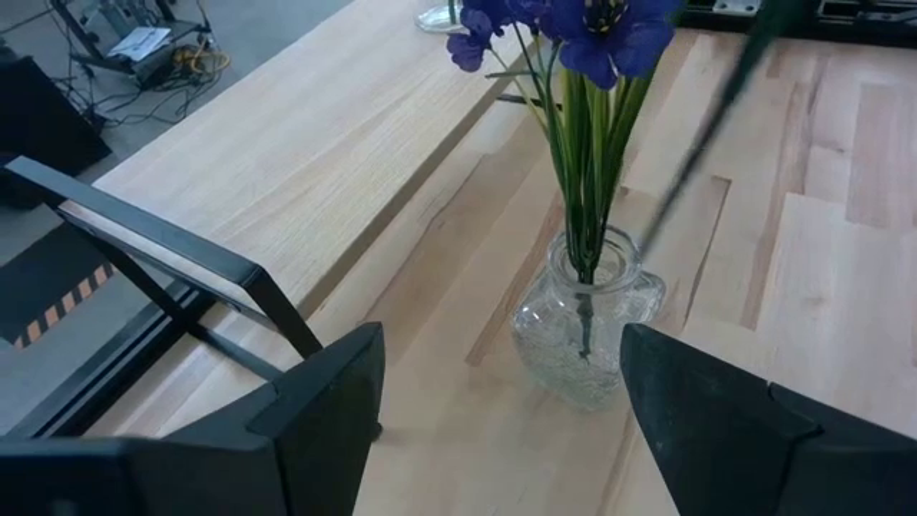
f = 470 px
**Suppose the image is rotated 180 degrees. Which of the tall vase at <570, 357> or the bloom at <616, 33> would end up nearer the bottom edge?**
the bloom

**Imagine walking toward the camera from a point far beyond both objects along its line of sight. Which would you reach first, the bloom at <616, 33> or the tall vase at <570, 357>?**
the tall vase

